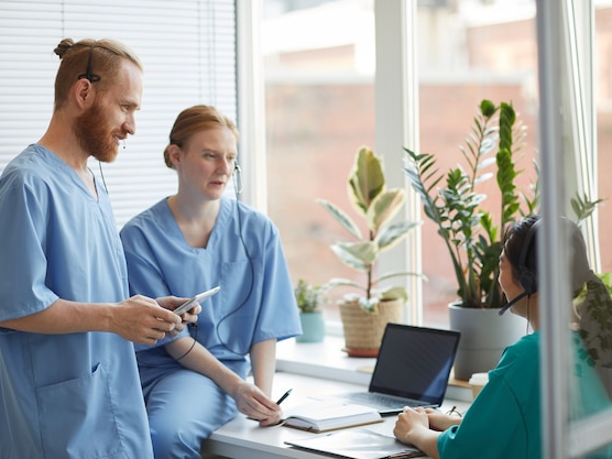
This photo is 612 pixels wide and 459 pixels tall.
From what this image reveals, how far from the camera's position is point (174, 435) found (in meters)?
2.38

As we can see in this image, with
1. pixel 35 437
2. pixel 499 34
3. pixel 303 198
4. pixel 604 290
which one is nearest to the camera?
pixel 604 290

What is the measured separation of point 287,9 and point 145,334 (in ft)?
6.23

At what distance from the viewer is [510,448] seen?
1.87 m

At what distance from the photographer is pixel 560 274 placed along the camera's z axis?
1228mm

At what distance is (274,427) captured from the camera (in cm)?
241

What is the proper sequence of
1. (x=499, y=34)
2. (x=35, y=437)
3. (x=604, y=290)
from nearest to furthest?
(x=604, y=290), (x=35, y=437), (x=499, y=34)

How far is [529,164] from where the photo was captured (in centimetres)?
307

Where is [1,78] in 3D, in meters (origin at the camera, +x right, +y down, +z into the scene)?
(-0.90, -0.45, 2.84)

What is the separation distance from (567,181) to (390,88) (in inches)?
73.6

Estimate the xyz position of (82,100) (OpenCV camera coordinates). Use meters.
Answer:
(-0.51, -0.30, 2.20)

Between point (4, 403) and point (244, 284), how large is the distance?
82 centimetres

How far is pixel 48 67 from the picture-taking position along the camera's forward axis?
2.93 meters

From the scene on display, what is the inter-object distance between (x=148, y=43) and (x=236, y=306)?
0.98m

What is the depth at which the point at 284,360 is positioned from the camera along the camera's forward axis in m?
3.19

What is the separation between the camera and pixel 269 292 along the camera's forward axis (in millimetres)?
2767

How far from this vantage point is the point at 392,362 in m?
2.73

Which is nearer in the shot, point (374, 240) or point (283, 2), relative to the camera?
point (374, 240)

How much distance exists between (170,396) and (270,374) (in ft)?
1.10

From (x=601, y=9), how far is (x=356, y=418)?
1.15 meters

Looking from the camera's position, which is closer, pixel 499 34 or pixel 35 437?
pixel 35 437

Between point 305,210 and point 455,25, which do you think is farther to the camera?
point 305,210

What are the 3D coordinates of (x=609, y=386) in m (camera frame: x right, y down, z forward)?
(0.49, 0.26, 1.56)
